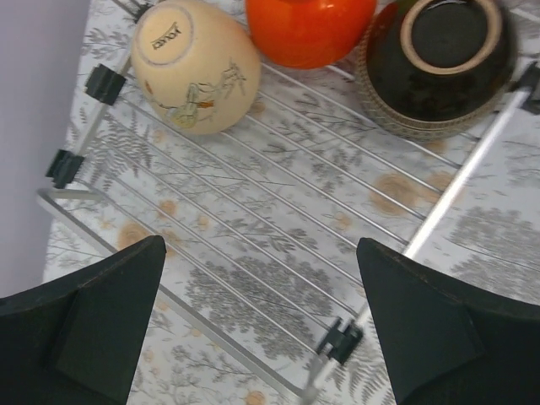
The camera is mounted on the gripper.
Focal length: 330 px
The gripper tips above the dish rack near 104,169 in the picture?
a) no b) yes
a
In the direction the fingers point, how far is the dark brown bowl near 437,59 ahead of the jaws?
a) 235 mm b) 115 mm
b
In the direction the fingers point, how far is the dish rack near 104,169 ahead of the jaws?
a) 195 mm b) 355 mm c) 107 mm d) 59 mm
a
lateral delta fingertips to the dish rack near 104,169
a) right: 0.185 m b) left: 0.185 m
b
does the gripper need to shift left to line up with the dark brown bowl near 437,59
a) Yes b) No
b
